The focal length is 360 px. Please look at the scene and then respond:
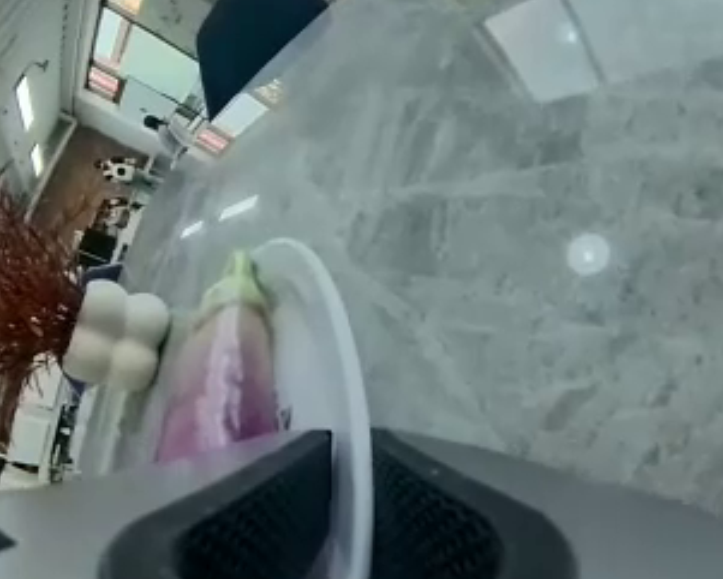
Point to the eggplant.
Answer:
[210, 363]

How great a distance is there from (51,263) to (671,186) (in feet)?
1.188

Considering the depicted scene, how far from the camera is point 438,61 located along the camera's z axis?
0.152 m

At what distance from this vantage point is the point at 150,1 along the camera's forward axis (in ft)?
9.032

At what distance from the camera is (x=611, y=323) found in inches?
2.99

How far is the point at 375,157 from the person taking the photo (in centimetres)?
16.3

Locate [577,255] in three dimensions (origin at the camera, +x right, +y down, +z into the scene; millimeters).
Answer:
(56, -8, 86)

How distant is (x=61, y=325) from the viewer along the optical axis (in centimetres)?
25.0

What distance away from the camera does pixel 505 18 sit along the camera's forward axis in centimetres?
12.8

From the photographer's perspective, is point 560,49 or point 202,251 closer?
point 560,49

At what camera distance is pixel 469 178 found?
0.120 metres

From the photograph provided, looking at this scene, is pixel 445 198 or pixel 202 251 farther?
pixel 202 251

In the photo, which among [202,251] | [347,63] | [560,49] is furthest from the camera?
[202,251]

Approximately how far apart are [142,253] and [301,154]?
0.530m

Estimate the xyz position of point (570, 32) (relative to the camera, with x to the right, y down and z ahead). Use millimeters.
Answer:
(76, -91, 102)

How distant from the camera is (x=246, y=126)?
362mm

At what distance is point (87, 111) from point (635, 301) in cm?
679.1

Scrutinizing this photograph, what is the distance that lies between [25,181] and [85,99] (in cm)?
158.9
